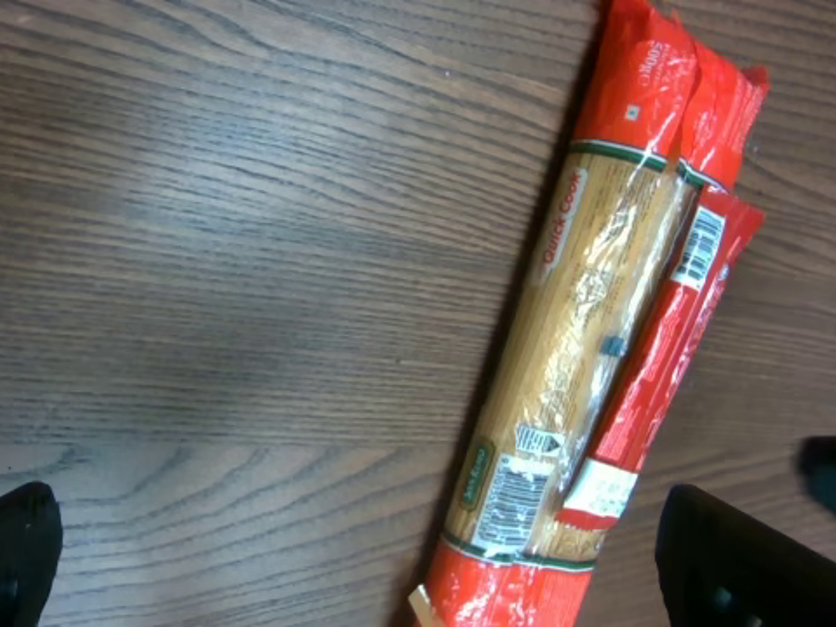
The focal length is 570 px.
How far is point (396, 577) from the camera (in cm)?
26.8
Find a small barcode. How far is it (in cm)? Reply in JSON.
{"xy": [702, 242], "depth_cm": 23.3}
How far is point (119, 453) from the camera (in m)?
0.208
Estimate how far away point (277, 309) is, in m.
0.217
